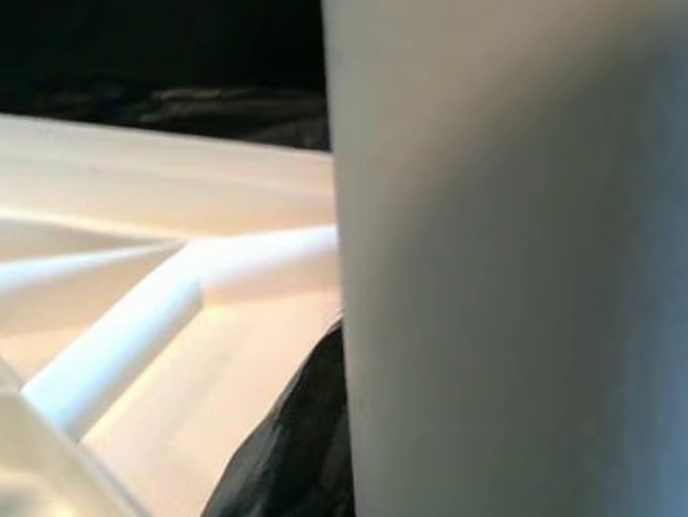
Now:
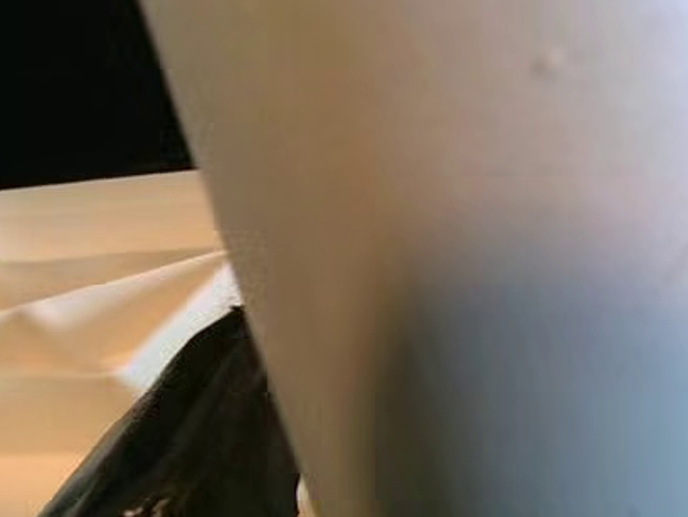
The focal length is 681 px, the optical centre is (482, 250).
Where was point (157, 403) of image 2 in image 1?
on the gripper
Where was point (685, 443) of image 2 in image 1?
out of view
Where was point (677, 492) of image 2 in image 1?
out of view
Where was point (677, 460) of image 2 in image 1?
out of view
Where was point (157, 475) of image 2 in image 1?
on the gripper
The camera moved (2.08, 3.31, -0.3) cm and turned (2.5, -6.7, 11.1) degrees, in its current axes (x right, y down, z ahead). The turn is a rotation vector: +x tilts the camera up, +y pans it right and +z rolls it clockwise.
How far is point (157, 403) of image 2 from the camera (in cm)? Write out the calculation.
Same point in image 1: it moves with the camera, so can't triangulate
Depth ≈ 6.8 cm
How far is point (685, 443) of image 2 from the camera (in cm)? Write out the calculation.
Same point in image 1: out of view, so can't triangulate
Depth ≈ 6.0 cm
